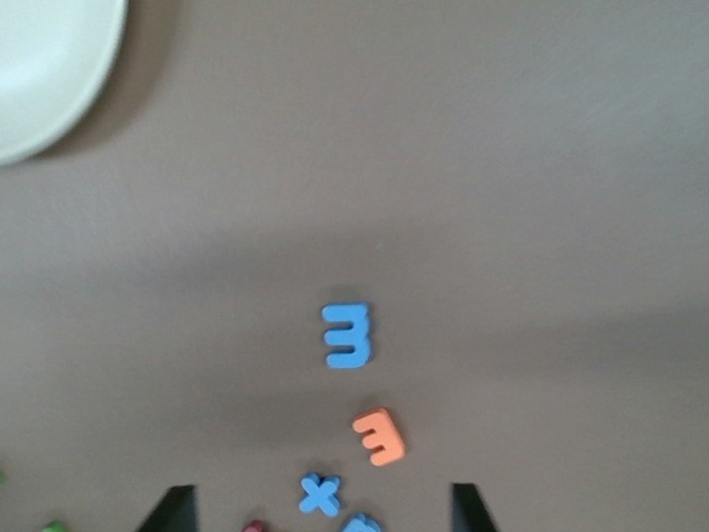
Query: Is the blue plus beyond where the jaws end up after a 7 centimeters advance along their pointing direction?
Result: Yes.
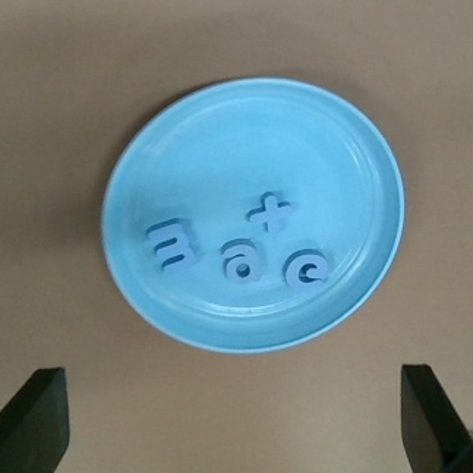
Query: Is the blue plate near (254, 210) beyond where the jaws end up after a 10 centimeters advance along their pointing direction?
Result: Yes.
